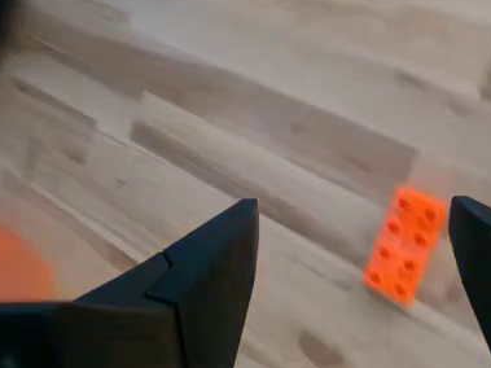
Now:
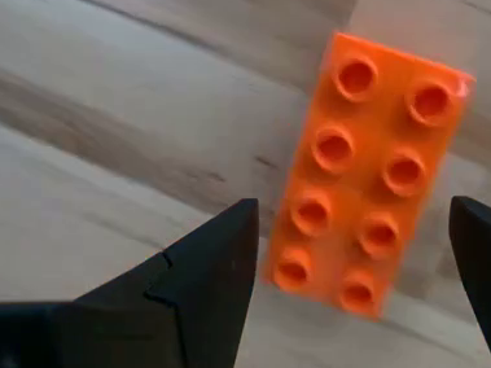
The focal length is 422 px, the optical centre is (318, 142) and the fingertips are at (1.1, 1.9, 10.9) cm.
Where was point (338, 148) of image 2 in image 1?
[395, 229]
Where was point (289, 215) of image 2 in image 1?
[375, 253]
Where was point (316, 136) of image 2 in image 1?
[387, 223]
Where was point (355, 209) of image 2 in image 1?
[400, 253]
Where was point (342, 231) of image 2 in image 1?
[395, 261]
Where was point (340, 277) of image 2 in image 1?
[393, 282]
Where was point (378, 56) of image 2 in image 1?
[412, 196]
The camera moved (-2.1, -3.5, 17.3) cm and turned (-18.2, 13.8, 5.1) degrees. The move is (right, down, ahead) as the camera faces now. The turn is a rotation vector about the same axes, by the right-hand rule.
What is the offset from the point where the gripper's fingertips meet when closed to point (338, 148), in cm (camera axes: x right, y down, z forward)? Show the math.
Same point in image 1: (395, 229)
Lens distortion: small
Corrected for the turn = (395, 229) rotated by (18.2, -13.8, -5.1) degrees = (293, 90)
Shift in y = 90 - 148 = -58 px
Pixels from centre = 90 - 142 = -52 px
Depth = (focal length * move down - pixels from centre * move ahead) / shift = (422 * (-3.5) - (-52) * 17.3) / (-58) = (-1477 - (-899.6)) / (-58) = -577.4 / (-58) = 10.0 cm
Right of the camera = (x - centre x) * depth / focal length = (338 - 318) * 10.0 / 422 = 0.5 cm
Down from the camera = (y - centre y) * depth / focal length = (148 - 142) * 10.0 / 422 = 0.1 cm
Offset = (right, down, depth) - fingertips = (0.5, 0.1, 10.0) - (1.1, 1.9, 10.9) = (-0.6, -1.8, -0.9) cm
Would the fingertips close on that exact spot? no
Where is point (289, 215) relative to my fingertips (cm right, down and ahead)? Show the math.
Same point in image 1: (375, 253)
Lens distortion: small
Corrected for the turn = (375, 253) rotated by (18.2, -13.8, -5.1) degrees = (275, 115)
Shift in y = 115 - 215 = -100 px
Pixels from centre = 115 - 142 = -27 px
Depth = (focal length * move down - pixels from centre * move ahead) / shift = (422 * (-3.5) - (-27) * 17.3) / (-100) = (-1477 - (-467.1)) / (-100) = -1009.9 / (-100) = 10.1 cm
Right of the camera = (x - centre x) * depth / focal length = (289 - 318) * 10.1 / 422 = -0.7 cm
Down from the camera = (y - centre y) * depth / focal length = (215 - 142) * 10.1 / 422 = 1.7 cm
Offset = (right, down, depth) - fingertips = (-0.7, 1.7, 10.1) - (1.1, 1.9, 10.9) = (-1.8, -0.2, -0.8) cm
Would the fingertips close on that exact spot? yes
